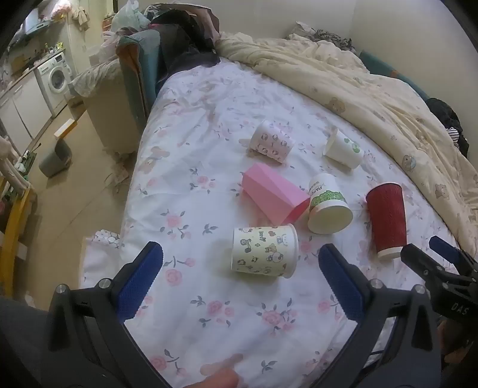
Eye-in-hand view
Does the tall red ribbed cup at (387, 219) have to move left or right to be centred horizontally in the picture? left
Please say whether the pink-print cup at (272, 142) is narrow enough for gripper fingers that open to 3 cm. Answer yes or no. no
If the tall red ribbed cup at (387, 219) marks the destination, how far should the green-sprout cup at (344, 149) travel left/right, up/down and forward/back as the camera sees it? Answer in centimeters. Count right and up and forward as positive. 3.3, -13.8, -10.0
The pink-print cup at (272, 142) is the goal: which vertical direction on screen gets the cartoon-print cup at (264, 251) there? up
right or left: where does the tall red ribbed cup at (387, 219) have to go to get to the cartoon-print cup at (264, 251)? left
Work out the camera-relative left/right, up/down and forward/back move that takes the tall red ribbed cup at (387, 219) to the spot where the pink faceted cup at (273, 195) is. Answer in centimeters. Positive means right and up and forward. -20.9, 4.3, 0.1
